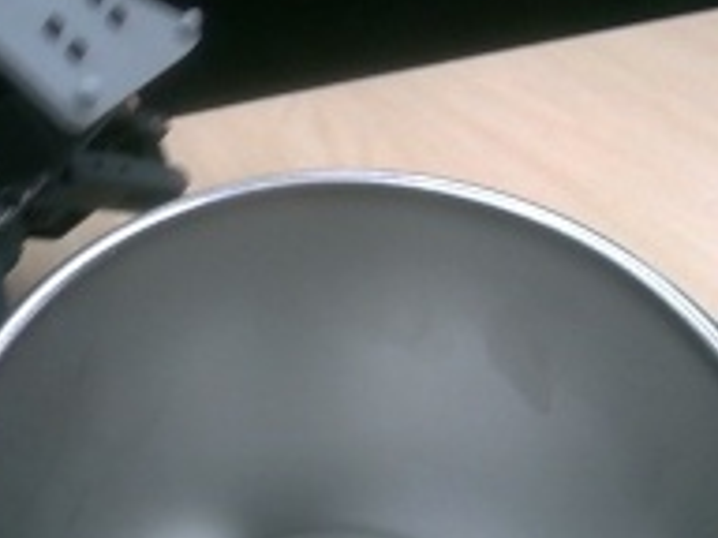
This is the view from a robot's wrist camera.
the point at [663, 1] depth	1.131 m
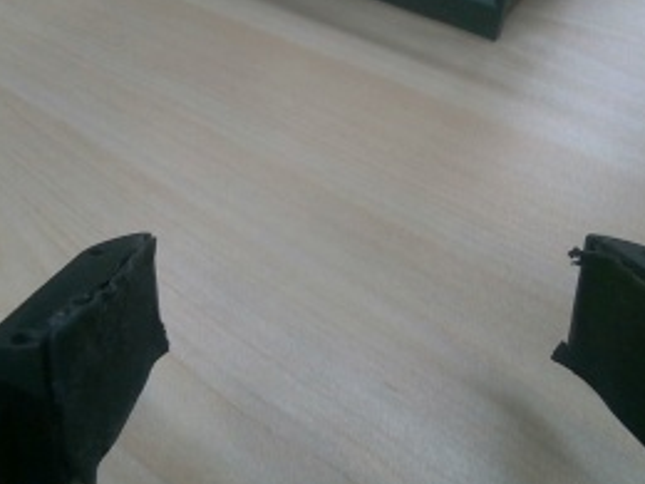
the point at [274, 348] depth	0.126 m
